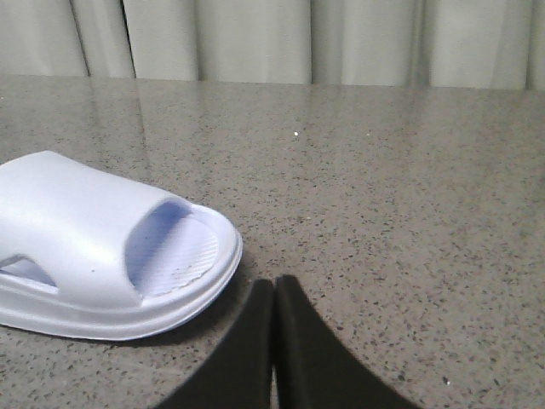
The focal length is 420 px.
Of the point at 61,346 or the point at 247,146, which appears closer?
the point at 61,346

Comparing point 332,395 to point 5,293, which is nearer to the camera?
point 332,395

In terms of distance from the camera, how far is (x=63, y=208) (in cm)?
19.9

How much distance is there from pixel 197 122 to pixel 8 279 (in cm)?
29.7

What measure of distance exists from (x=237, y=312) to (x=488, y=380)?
0.11m

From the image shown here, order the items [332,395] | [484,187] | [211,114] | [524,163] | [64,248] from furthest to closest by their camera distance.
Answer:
[211,114]
[524,163]
[484,187]
[64,248]
[332,395]

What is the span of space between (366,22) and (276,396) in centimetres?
52.2

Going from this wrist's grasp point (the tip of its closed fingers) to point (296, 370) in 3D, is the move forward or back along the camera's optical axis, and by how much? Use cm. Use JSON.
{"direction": "back", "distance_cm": 4.6}

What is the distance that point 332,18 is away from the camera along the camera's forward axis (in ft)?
1.88

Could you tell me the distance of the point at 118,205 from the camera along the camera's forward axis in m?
0.21

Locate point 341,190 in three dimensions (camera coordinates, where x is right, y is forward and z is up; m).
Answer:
(0.050, 0.318, 0.004)

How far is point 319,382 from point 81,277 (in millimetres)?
144

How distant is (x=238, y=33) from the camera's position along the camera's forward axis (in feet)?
1.96

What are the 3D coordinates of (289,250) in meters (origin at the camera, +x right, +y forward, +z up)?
(0.009, 0.252, -0.033)

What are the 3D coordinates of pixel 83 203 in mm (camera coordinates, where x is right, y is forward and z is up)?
(-94, 205, -4)

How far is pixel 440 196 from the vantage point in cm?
31.0

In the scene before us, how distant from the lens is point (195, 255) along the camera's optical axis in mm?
218

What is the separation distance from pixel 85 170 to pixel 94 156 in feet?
0.49

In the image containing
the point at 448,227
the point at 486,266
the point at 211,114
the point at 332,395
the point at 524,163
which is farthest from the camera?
the point at 211,114

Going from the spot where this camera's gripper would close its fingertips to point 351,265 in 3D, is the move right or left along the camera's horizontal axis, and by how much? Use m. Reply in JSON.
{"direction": "right", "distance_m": 0.043}

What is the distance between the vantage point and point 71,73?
2.087 feet

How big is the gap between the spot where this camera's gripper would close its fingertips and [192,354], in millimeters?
86

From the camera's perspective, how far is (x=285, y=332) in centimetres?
8.5

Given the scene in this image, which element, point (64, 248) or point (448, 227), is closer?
point (64, 248)

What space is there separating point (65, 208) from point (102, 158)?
184mm

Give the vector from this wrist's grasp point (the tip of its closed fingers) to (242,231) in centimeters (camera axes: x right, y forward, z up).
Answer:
(-2.2, 15.2, 0.9)

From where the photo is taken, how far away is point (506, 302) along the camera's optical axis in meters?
0.21
